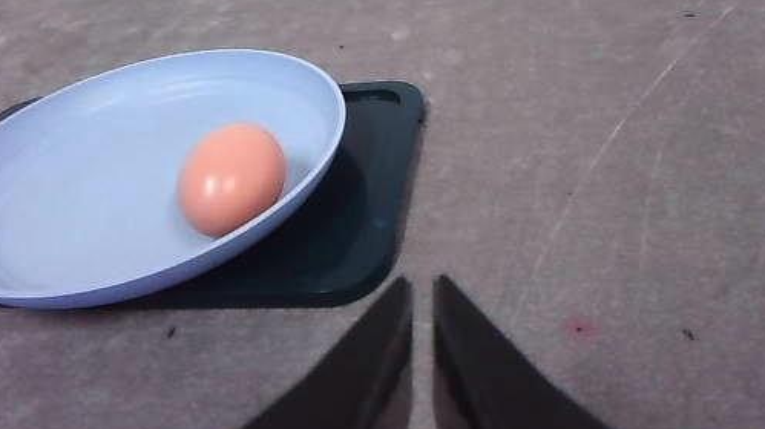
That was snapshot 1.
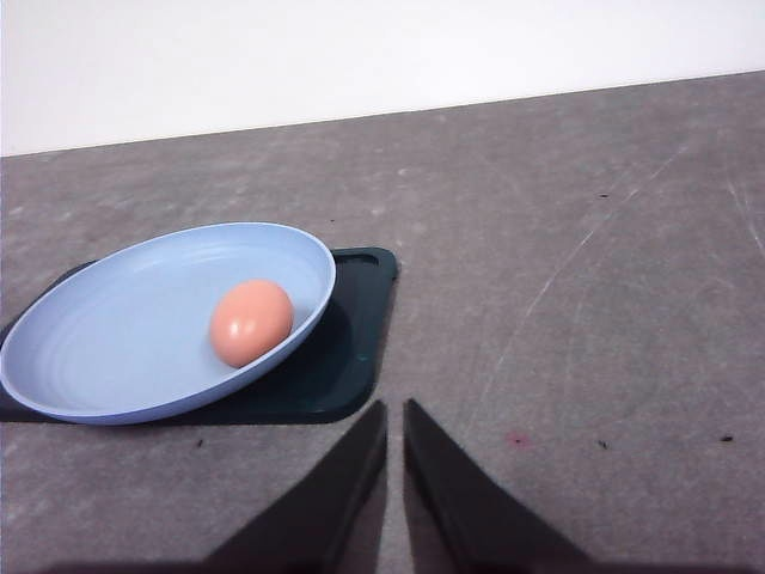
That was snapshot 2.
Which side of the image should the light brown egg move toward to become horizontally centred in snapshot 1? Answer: right
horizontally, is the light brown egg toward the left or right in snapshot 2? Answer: left
